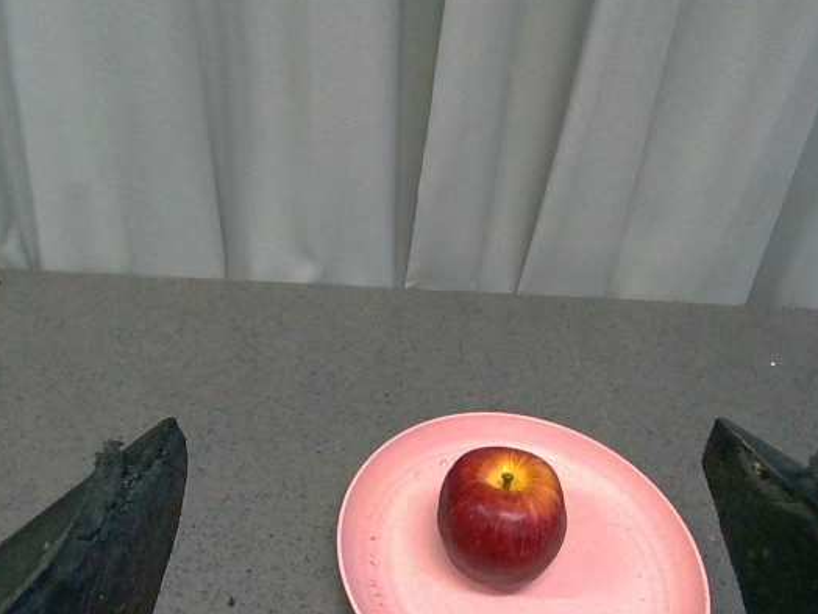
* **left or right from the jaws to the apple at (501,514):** right
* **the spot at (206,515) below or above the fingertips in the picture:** below
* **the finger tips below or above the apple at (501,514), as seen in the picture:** above
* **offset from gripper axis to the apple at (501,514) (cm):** right 5.7 / down 19.9
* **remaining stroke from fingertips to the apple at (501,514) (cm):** 16.9
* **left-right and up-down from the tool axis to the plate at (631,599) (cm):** right 14.4 / down 27.0
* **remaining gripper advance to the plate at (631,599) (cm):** 16.7
